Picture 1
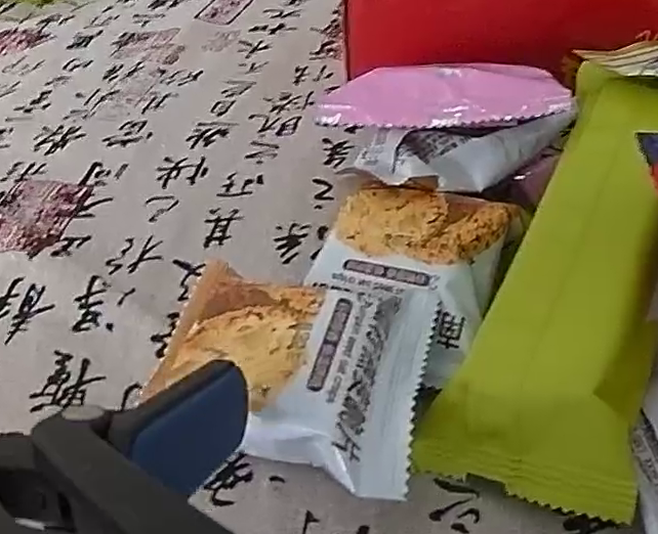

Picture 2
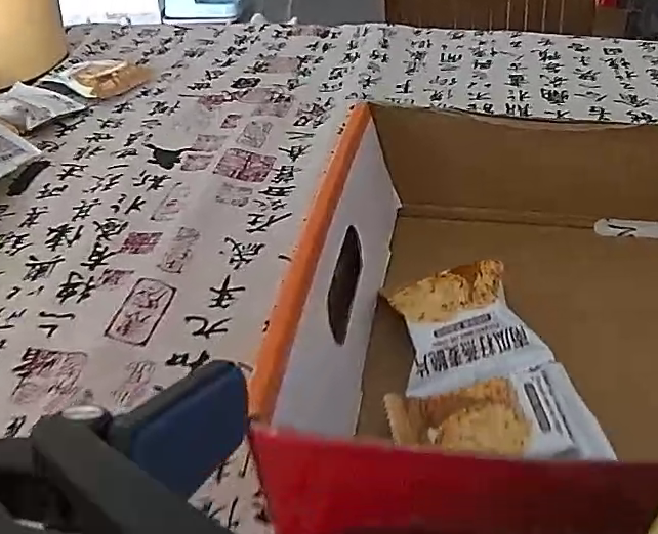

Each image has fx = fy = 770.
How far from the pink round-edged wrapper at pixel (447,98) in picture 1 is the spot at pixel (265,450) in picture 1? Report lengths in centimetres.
roughly 11.7cm

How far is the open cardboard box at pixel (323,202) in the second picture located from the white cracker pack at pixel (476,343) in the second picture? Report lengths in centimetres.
roughly 8.7cm

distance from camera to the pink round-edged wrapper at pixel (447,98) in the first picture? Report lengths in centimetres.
roughly 22.4cm

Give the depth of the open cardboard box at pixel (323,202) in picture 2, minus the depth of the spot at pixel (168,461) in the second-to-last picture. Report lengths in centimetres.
21.1cm

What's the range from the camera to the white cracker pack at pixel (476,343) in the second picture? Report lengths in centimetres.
roughly 31.6cm

